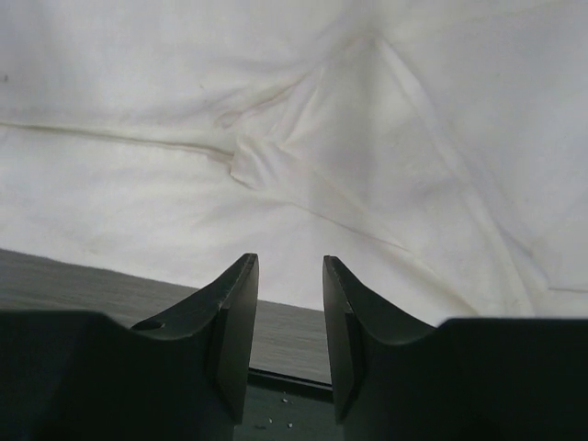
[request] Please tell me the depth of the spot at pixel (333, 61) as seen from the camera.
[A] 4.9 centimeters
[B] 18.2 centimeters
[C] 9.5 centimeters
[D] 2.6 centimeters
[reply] B
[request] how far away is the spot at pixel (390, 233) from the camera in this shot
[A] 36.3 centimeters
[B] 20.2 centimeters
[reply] B
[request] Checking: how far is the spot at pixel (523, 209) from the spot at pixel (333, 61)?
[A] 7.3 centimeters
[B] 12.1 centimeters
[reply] B
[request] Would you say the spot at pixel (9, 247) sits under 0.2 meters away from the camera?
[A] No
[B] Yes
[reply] A
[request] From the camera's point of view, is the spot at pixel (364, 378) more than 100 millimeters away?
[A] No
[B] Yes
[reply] A
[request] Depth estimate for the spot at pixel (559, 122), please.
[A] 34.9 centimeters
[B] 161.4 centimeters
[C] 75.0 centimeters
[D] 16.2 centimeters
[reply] D
